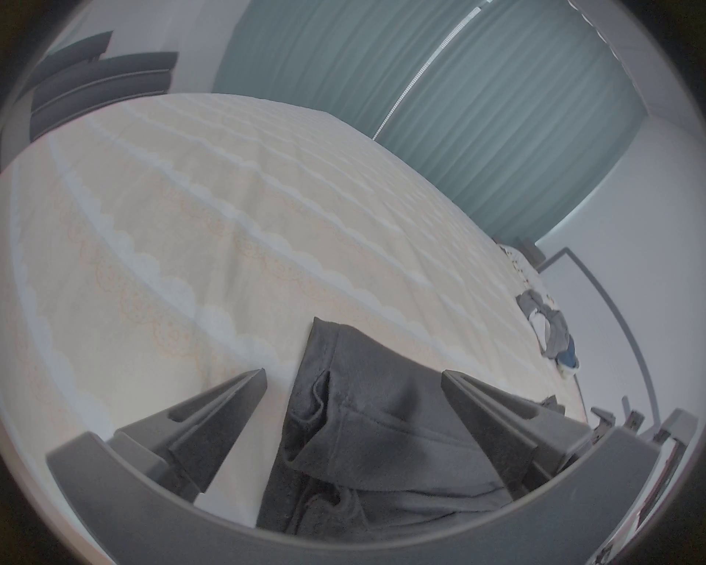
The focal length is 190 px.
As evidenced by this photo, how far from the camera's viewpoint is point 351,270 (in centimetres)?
16.7

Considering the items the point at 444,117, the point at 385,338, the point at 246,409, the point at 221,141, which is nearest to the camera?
the point at 246,409

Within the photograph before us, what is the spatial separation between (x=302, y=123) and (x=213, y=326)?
1.926ft

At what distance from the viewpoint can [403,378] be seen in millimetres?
119

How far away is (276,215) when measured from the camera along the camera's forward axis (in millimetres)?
156

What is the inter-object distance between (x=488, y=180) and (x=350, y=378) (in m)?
1.743

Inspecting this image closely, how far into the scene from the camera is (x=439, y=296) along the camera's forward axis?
224 millimetres

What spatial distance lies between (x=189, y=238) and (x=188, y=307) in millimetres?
51

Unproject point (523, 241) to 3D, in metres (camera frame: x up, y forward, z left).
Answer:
(0.383, 1.386, -1.596)

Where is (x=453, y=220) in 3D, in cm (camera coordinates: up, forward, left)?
(22.0, 60.5, -35.4)

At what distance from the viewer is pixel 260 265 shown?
0.122 m

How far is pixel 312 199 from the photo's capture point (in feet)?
0.664

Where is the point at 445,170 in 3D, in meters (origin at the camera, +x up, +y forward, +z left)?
(0.858, 1.236, -0.706)

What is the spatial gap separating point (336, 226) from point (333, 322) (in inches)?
4.30

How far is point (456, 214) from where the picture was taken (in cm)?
77.0

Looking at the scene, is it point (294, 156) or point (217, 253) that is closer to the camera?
point (217, 253)

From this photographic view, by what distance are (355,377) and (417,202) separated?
0.465m

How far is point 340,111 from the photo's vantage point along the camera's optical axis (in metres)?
1.120

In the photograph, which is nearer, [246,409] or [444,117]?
[246,409]

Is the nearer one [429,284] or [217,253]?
[217,253]

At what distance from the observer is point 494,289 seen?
40.1 centimetres

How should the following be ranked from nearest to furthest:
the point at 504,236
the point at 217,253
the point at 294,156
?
1. the point at 217,253
2. the point at 294,156
3. the point at 504,236

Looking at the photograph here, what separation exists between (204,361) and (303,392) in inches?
2.06
